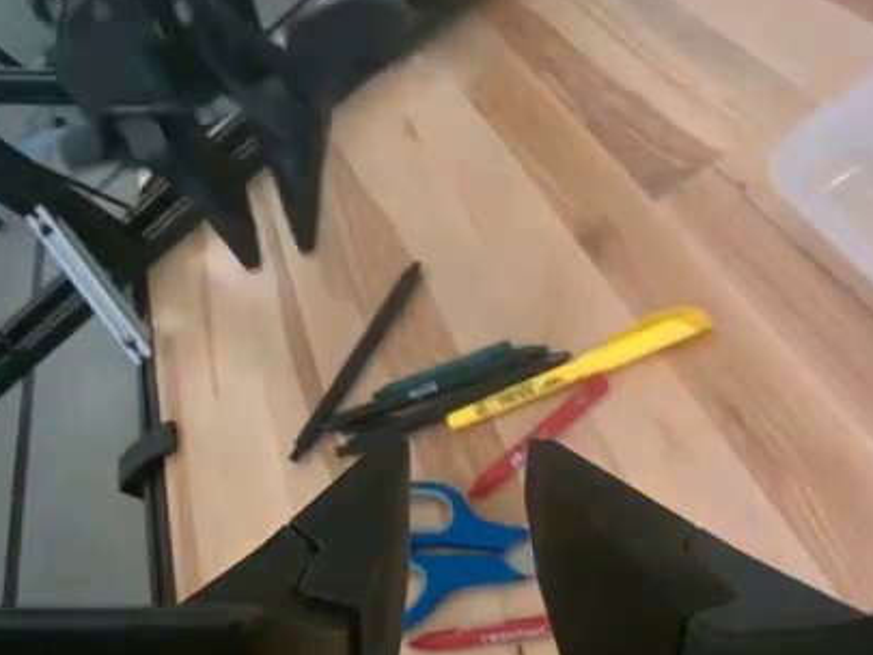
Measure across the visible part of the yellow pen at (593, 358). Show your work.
Actual size ≈ 13.7 cm
Endpoints: (446, 421), (704, 312)
Size in pixels = √((704 - 446)² + (421 - 312)²) = 280 px
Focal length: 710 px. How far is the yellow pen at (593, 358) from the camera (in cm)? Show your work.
Distance = focal length × actual size / size in pixels = 710 × 13.7 / 280 = 34.7 cm
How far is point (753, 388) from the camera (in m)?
0.298
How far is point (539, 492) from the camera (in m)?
0.097
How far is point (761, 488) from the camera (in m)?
0.279
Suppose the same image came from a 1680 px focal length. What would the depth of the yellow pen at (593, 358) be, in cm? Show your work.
Distance = focal length × actual size / size in pixels = 1680 × 13.7 / 280 = 82.2 cm
